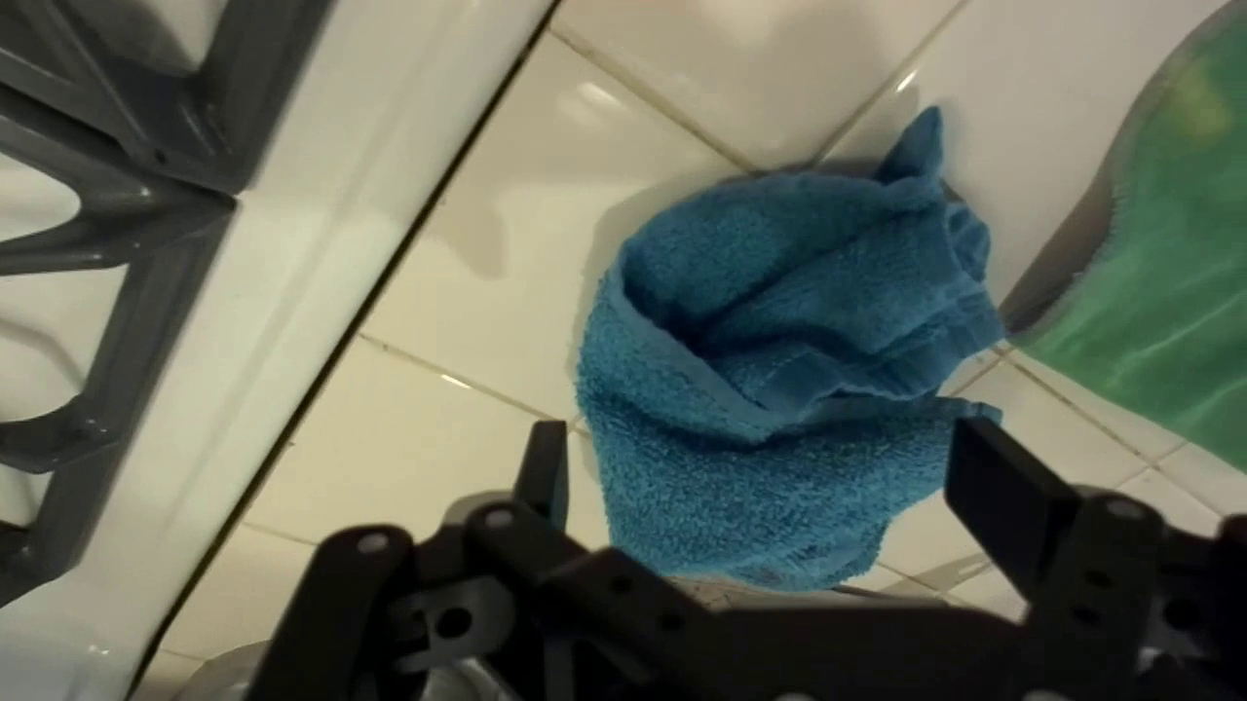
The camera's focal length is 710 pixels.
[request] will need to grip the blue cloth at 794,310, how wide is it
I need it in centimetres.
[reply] 12.4 centimetres
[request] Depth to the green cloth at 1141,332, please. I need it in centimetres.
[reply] 24.2 centimetres
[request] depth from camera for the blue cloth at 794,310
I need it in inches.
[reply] 8.2 inches
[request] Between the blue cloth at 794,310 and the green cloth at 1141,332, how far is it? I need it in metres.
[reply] 0.130 metres
